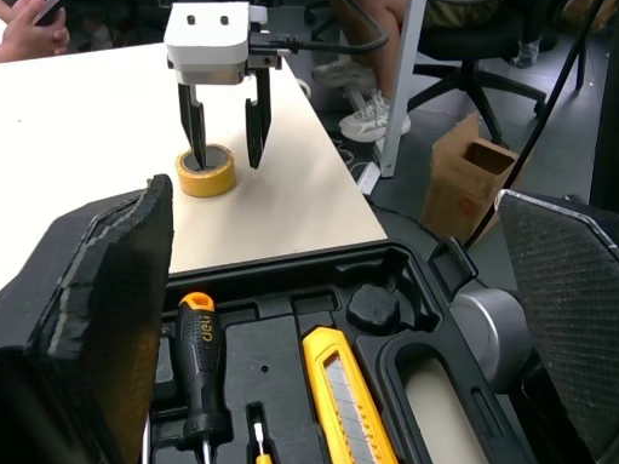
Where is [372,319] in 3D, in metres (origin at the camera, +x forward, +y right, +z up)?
(0.271, 0.036, -0.050)

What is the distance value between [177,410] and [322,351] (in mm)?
81

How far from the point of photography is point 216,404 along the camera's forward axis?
0.775 feet

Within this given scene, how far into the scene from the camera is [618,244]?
6.7cm

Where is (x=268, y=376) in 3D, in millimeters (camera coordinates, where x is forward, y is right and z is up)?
(247, -22, -76)

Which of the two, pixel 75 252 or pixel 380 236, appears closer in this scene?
pixel 75 252

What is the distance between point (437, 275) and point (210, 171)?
206 mm

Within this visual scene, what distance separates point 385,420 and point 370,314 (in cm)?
6.3

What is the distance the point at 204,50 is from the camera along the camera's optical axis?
0.880ft

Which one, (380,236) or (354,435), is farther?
(380,236)

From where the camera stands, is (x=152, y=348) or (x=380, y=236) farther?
(x=380, y=236)

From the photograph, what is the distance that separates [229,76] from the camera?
29.1 cm

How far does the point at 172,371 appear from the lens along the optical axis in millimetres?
243

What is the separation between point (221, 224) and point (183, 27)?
0.15m

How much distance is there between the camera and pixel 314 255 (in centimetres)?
29.3

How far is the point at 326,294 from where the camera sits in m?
0.30

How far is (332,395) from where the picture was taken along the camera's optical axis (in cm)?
23.8
